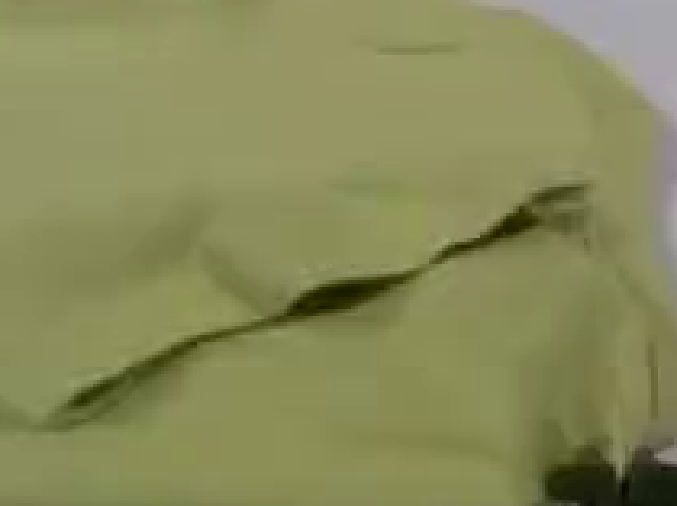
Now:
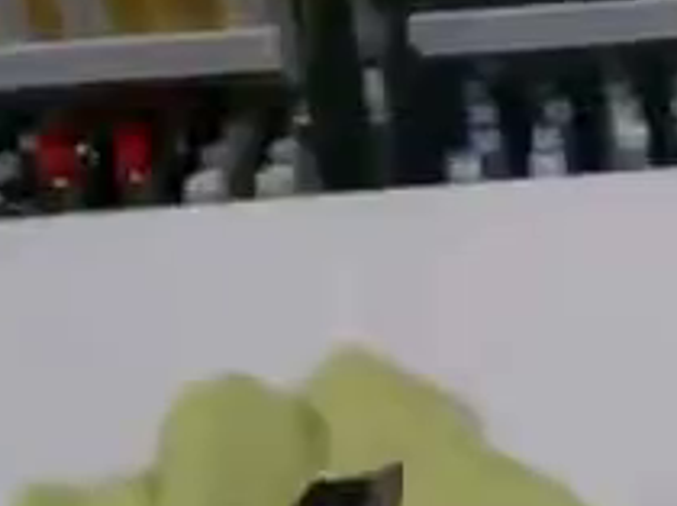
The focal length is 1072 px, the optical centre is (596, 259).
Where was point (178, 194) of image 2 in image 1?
out of view
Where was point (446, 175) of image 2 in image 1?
out of view
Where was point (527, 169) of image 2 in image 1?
out of view
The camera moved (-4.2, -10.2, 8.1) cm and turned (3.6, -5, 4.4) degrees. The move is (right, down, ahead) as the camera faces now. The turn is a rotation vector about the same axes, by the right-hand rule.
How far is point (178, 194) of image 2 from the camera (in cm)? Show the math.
Same point in image 1: out of view, so can't triangulate
Depth ≈ 106.3 cm
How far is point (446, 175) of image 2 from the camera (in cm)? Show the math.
Same point in image 1: out of view, so can't triangulate
Depth ≈ 107.0 cm
